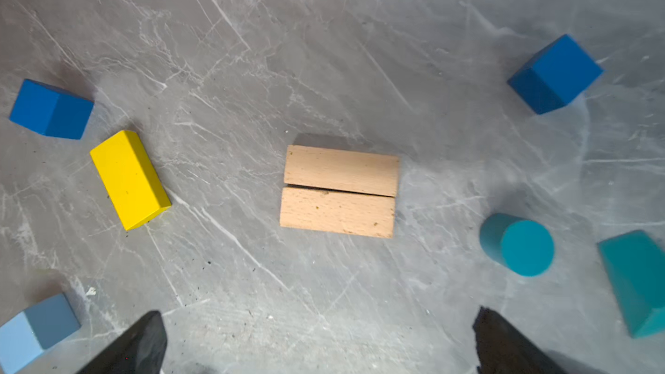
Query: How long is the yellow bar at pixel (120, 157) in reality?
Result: Best guess, 6.2 cm.
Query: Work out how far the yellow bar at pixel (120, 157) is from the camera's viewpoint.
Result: That's 22.2 cm.
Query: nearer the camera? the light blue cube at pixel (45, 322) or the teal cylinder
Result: The teal cylinder sits closer.
